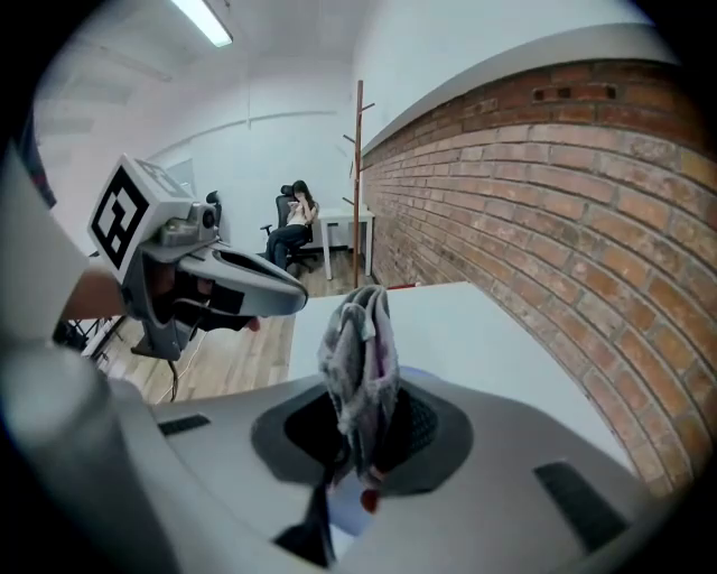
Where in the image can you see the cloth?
(359, 342)

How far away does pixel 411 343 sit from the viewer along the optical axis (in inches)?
14.21

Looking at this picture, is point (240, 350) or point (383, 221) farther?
point (383, 221)

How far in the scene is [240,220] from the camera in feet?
7.270

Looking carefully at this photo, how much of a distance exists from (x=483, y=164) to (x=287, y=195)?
2.315m

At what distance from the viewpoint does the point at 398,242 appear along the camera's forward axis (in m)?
1.246

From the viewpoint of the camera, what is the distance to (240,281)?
10.5cm

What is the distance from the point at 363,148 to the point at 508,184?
1.521m

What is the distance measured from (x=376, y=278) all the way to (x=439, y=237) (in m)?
1.220

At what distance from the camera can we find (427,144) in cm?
69.9

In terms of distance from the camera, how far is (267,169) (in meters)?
1.964

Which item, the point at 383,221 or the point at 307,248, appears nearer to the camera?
the point at 383,221

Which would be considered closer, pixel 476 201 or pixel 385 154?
pixel 476 201

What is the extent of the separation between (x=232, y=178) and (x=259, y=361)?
2.570 meters

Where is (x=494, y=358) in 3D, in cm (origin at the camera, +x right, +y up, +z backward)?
(29.8, -16.7, -30.9)

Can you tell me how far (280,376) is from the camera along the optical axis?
99.8 centimetres

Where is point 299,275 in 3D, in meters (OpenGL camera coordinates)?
(-0.847, 0.128, -2.173)

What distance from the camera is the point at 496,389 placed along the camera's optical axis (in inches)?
9.74
